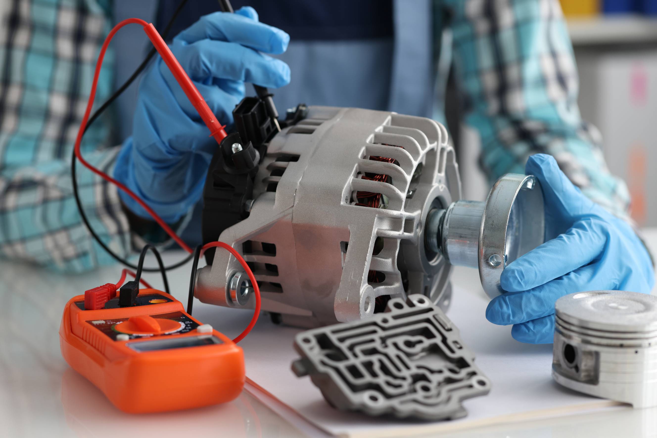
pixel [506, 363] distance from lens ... 23.8 in
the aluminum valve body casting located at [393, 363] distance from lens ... 20.8 in
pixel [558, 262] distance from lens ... 24.6 in
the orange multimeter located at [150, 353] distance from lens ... 20.7 in
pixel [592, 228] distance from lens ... 26.2 in
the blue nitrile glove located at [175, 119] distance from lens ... 28.8 in
